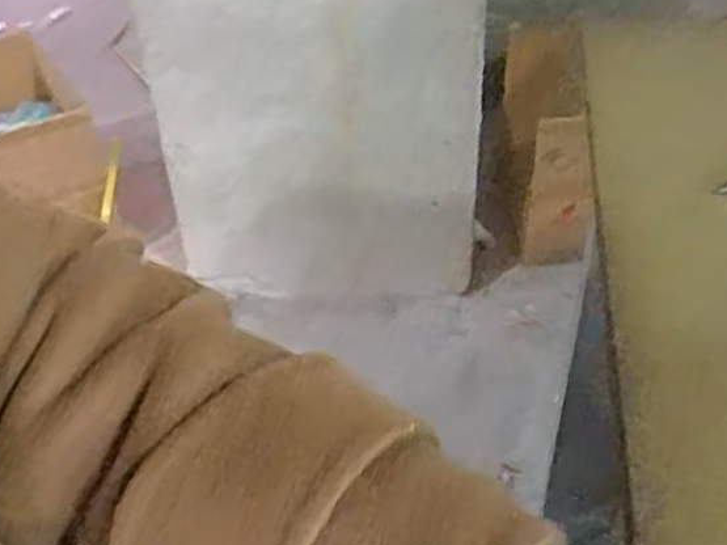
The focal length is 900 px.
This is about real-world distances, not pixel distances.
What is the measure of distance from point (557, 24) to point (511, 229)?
1.183 ft

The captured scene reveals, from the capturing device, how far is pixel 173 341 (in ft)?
0.90

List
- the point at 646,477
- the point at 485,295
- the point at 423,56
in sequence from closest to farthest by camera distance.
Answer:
the point at 646,477 → the point at 423,56 → the point at 485,295

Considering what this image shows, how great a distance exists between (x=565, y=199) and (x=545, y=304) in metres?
0.18

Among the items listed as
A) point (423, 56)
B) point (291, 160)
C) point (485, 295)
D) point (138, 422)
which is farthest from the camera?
point (485, 295)

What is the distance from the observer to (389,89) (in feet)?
3.79

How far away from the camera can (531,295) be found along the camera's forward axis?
1.42 metres

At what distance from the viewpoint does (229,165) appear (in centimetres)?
131.2

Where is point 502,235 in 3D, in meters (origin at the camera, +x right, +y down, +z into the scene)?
(0.239, -0.064, 1.534)

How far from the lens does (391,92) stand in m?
1.16

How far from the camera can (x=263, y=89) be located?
1207 millimetres

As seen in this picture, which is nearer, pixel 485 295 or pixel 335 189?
pixel 335 189

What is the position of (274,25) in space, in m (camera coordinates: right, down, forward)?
(-0.109, -0.305, 1.113)

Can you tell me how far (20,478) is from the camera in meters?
0.28

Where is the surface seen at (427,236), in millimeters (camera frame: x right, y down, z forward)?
(94, -53, 1308)

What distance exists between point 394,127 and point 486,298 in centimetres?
36.4

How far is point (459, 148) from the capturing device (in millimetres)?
1197

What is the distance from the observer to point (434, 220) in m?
1.29

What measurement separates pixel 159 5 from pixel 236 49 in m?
0.11

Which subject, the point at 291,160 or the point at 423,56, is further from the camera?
the point at 291,160

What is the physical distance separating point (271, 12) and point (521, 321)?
609 mm

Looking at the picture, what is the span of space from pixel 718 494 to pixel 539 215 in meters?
1.06
